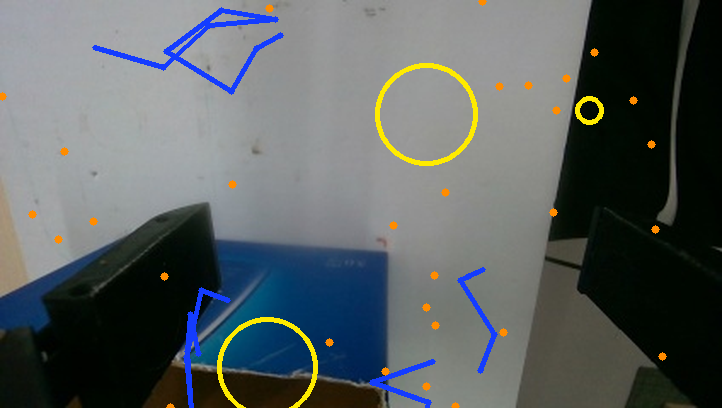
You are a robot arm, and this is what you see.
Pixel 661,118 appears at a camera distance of 36 centimeters.
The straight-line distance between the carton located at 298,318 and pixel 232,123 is 18 centimeters.
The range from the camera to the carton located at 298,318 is 23 centimeters.
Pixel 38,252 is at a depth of 36 centimeters.
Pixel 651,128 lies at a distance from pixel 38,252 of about 62 centimeters.
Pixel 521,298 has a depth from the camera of 34 centimeters.
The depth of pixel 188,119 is 31 centimeters.
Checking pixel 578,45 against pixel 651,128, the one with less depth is pixel 578,45.
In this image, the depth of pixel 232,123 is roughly 31 centimeters.
